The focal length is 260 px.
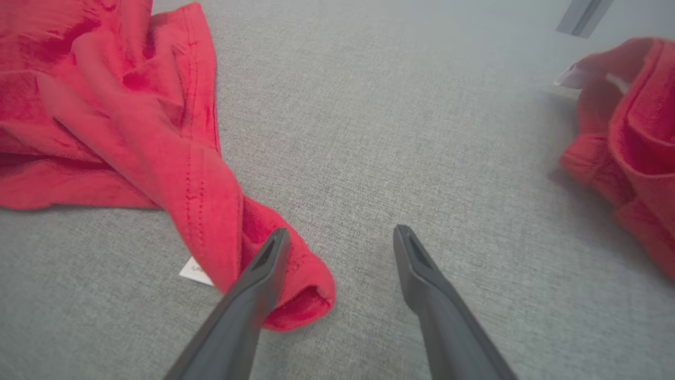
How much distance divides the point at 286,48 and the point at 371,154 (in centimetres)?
13.9

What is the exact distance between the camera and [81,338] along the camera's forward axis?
0.105 metres

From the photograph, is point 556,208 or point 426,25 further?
point 426,25

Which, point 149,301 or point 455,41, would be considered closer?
point 149,301

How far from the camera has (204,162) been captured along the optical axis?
0.368ft

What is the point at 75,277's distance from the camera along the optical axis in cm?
11.7

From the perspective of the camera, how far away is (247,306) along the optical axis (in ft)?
0.231

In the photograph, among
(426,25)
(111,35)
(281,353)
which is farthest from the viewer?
(426,25)

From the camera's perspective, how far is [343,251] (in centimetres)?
11.6

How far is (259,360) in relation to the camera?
9.8cm

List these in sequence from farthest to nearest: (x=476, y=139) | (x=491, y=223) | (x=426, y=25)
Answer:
(x=426, y=25), (x=476, y=139), (x=491, y=223)

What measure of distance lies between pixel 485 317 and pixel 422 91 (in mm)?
145

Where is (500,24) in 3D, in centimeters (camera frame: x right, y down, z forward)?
(16.6, -19.0, 25.4)

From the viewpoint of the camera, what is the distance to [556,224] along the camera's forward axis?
0.122 meters

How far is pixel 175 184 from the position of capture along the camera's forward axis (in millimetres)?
107

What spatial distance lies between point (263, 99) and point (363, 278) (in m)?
0.133

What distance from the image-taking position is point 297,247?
0.110m

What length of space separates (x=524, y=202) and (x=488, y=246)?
1.35 inches

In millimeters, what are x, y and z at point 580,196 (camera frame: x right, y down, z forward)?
(126, -8, 130)

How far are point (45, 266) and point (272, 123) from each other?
0.447 ft

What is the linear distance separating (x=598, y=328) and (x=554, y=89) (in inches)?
6.66

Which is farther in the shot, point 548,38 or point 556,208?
point 548,38

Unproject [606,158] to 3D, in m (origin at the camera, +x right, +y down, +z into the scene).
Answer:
(0.119, -0.023, 0.109)
